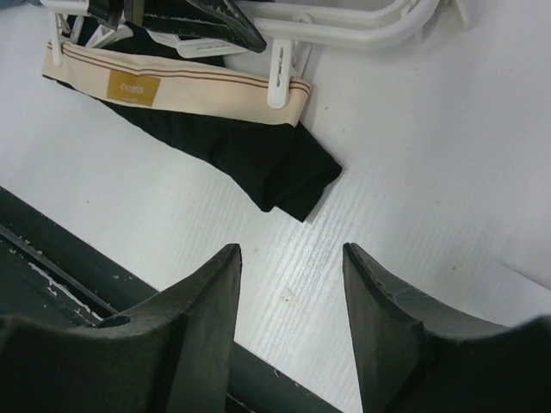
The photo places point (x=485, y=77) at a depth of 8.1 inches.
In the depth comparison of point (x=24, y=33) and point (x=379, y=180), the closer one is point (x=379, y=180).
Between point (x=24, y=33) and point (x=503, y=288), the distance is 20.1 inches.
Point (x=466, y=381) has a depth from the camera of 1.9 inches.
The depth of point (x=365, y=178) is 9.1 inches.
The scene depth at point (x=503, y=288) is 7.4 inches.
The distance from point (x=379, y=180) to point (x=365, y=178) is 0.3 inches.
